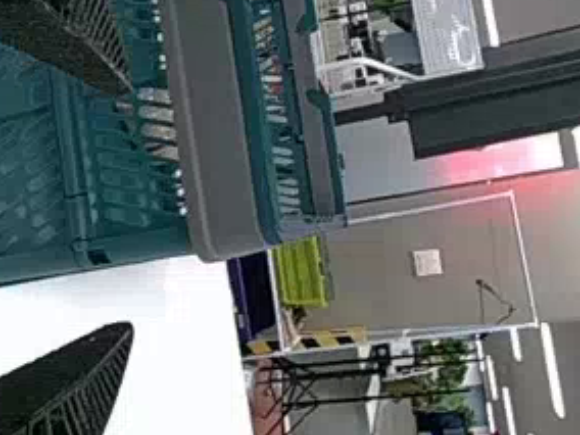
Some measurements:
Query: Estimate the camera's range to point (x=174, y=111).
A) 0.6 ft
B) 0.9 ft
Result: B) 0.9 ft
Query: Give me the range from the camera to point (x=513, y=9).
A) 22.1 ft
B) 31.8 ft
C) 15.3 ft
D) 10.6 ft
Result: C) 15.3 ft
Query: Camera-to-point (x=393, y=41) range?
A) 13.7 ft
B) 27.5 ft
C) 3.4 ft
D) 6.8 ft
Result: B) 27.5 ft
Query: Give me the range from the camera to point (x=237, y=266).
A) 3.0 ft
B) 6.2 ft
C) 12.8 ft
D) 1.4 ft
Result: B) 6.2 ft
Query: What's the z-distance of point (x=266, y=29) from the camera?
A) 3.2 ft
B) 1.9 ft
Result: B) 1.9 ft
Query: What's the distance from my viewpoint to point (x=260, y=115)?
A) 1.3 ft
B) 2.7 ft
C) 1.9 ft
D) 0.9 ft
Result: D) 0.9 ft
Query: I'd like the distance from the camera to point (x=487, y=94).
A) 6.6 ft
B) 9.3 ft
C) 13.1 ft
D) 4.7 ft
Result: D) 4.7 ft
